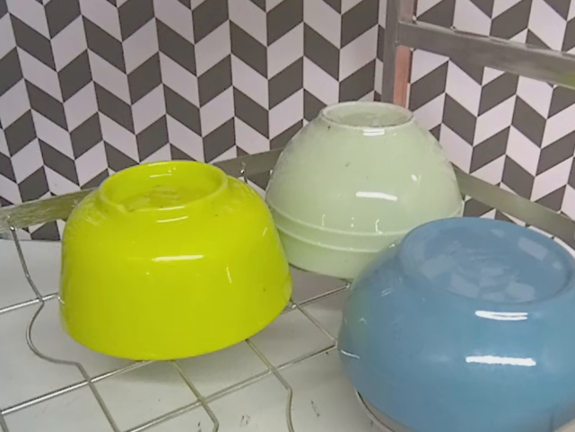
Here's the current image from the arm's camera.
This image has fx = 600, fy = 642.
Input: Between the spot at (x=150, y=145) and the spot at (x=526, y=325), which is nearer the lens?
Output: spot at (x=526, y=325)
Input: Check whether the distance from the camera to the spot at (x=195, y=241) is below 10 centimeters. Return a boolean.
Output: False
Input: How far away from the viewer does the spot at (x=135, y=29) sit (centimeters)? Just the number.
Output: 45.2
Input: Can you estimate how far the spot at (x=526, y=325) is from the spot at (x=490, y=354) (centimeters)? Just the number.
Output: 1.7
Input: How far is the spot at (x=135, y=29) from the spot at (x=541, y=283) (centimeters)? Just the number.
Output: 33.6
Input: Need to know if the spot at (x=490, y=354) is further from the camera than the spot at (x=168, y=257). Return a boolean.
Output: False
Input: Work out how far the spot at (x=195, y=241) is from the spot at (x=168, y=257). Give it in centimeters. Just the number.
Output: 1.4
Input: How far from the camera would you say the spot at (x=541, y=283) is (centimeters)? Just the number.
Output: 23.7
